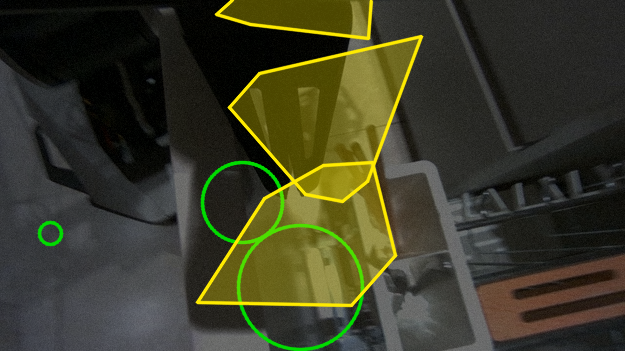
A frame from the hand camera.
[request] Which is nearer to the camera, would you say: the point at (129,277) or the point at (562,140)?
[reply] point at (562,140)
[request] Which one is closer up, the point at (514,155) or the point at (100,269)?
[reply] point at (514,155)
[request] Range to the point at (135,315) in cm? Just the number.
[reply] 80.6
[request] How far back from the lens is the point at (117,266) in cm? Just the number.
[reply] 85.2
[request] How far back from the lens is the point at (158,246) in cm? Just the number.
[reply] 86.6
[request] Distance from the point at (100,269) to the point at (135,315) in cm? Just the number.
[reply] 16.6
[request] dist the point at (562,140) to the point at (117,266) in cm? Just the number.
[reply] 100.5
